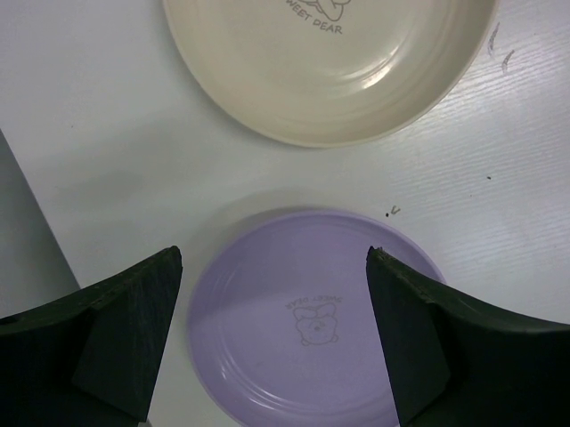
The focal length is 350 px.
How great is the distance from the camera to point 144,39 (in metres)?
0.24

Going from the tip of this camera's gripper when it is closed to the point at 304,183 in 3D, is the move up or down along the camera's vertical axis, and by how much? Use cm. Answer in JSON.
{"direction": "up", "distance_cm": 4.0}

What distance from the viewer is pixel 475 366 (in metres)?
0.07

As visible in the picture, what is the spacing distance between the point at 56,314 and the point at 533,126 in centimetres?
28.5

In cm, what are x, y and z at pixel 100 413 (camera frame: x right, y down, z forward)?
(-4.7, 4.9, 8.5)

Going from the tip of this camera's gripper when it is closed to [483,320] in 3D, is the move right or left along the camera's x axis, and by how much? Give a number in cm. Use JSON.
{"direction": "right", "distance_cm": 4.7}

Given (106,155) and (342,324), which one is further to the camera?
(342,324)

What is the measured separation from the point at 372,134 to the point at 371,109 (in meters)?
0.02

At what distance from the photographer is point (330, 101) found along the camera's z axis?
0.24m

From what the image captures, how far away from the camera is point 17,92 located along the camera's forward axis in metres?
0.25

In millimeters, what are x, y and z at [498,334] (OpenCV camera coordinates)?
(35, 20, 58)

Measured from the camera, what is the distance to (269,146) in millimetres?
249

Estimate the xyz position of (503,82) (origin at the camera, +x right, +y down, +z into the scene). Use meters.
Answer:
(0.145, -0.089, 0.232)

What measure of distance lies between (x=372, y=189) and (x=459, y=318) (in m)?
0.19

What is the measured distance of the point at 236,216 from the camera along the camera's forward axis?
0.26 m

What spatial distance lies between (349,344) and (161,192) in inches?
7.51

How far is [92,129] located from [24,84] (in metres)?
0.06

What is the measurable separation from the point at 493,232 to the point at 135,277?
250mm

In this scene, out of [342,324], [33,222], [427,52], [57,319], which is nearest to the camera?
[57,319]

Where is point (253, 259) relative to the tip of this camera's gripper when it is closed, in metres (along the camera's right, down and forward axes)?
(-0.020, 0.016, 0.116)

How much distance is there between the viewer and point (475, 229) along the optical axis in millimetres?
257

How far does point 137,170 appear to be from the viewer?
25.8cm

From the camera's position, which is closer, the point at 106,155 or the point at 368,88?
the point at 368,88

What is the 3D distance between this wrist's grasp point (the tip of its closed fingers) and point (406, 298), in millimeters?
64

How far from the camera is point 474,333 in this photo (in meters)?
0.07

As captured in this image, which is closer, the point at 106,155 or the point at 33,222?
the point at 106,155

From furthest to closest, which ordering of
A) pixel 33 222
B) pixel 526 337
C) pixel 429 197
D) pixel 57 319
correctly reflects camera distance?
pixel 33 222 → pixel 429 197 → pixel 57 319 → pixel 526 337
